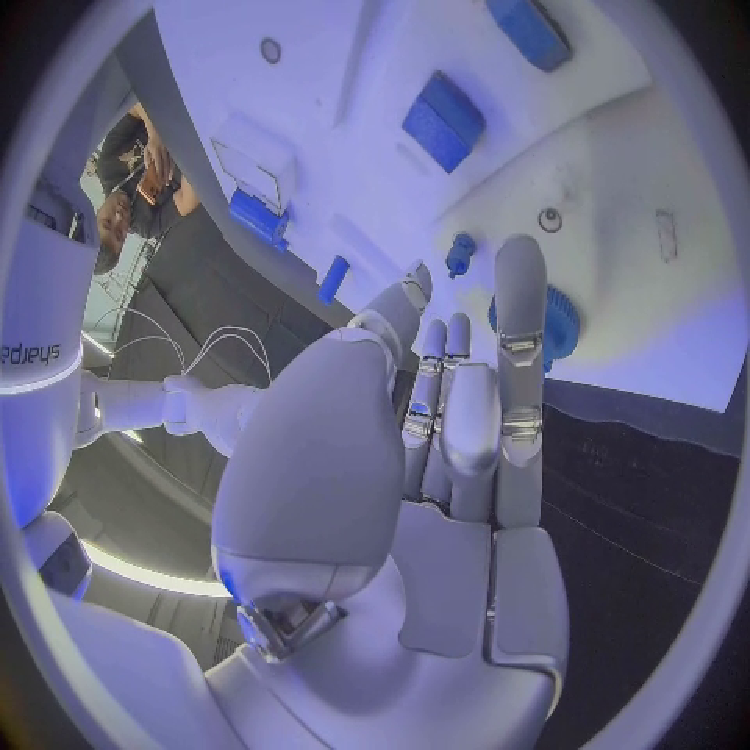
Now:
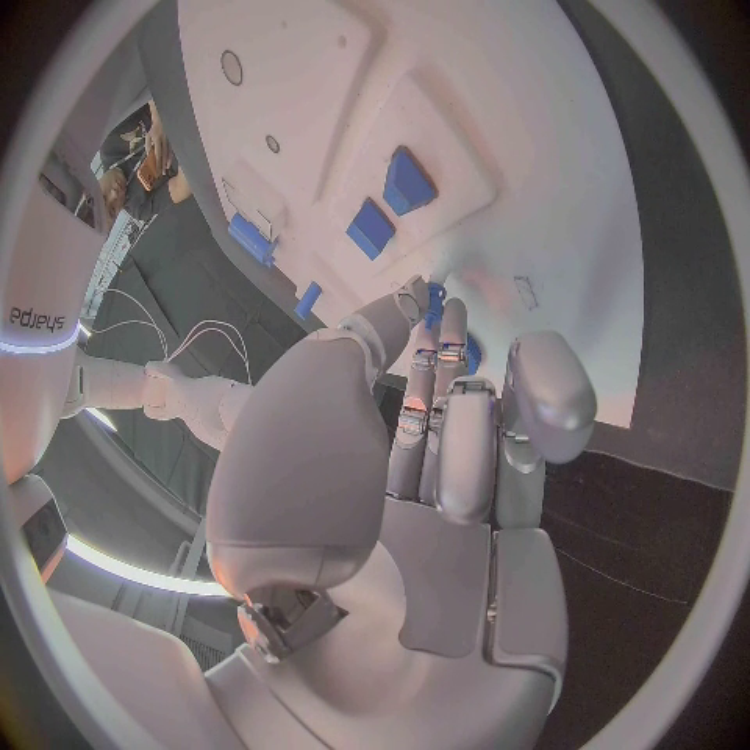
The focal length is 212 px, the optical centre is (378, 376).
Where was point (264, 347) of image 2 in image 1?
[288, 349]
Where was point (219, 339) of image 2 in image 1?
[240, 345]
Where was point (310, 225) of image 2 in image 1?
[330, 171]
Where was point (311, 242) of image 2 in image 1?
[333, 199]
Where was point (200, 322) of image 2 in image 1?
[216, 330]
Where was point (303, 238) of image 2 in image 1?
[322, 196]
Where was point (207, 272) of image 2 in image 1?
[223, 279]
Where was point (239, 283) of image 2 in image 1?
[258, 286]
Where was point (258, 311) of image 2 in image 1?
[279, 311]
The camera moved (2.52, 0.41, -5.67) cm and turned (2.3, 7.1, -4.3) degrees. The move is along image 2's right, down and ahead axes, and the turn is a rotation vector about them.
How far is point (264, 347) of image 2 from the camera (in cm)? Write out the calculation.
Match in image 1: (288, 349)
Lens distortion: too large to triangulate
Depth by eye ≈ 126.8 cm
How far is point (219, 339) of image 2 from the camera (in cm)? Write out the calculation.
Match in image 1: (240, 345)
Lens distortion: too large to triangulate
Depth by eye ≈ 113.7 cm
